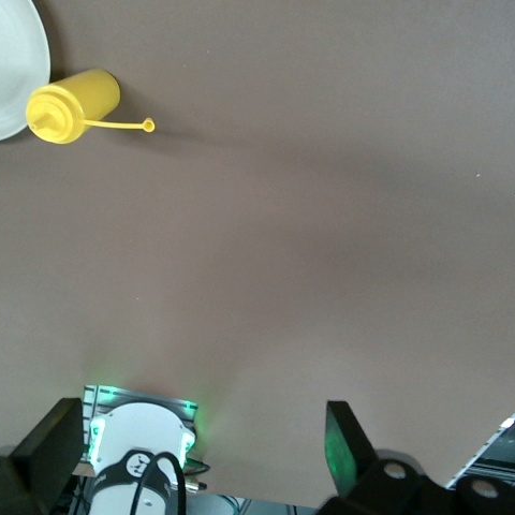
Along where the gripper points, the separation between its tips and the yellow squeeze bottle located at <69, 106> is nineteen centimetres.
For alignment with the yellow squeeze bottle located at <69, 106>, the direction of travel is left.
